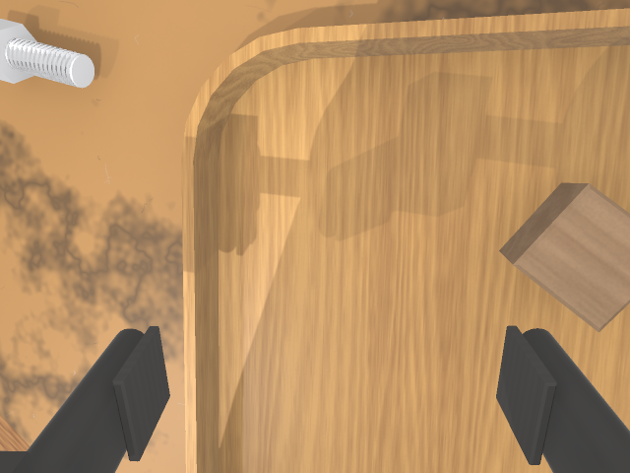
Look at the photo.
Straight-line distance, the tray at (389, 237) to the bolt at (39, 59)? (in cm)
13.6
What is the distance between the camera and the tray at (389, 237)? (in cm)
14.9
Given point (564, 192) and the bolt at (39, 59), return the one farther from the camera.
bolt at (39, 59)
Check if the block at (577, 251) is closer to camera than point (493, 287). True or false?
true
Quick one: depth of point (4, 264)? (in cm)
19.3
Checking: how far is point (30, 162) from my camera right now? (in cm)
18.4
